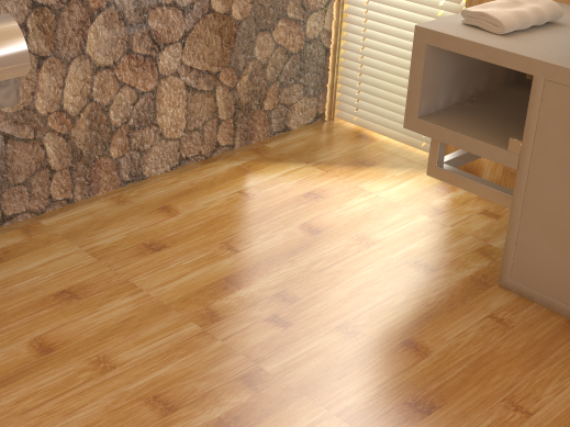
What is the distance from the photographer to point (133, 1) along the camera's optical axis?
2.50 metres

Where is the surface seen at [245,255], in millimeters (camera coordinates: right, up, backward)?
(-100, -104, -2445)

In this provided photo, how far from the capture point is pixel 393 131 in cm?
315

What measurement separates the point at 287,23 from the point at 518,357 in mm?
1310

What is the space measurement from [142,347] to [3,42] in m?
0.74

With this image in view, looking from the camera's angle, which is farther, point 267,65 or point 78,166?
point 267,65

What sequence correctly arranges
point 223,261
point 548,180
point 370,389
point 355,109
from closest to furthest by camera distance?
1. point 370,389
2. point 548,180
3. point 223,261
4. point 355,109

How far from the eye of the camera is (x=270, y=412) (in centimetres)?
190

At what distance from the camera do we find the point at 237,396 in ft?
6.36

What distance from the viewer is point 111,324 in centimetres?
213

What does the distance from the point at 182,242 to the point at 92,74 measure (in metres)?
0.49

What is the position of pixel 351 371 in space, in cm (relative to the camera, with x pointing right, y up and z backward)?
(14, -32, -204)

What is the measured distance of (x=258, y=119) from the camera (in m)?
3.02

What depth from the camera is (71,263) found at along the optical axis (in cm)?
235

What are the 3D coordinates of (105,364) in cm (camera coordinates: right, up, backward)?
(-37, -31, -200)

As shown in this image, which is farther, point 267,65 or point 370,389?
point 267,65

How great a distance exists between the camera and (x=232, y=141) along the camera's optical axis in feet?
9.74

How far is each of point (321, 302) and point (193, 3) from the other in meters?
0.93

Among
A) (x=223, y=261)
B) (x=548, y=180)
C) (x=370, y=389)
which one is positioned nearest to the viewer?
(x=370, y=389)

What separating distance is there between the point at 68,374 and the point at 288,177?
1106 mm

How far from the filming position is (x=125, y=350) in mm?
2051

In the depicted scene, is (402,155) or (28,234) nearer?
(28,234)

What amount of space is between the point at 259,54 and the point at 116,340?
3.81 feet
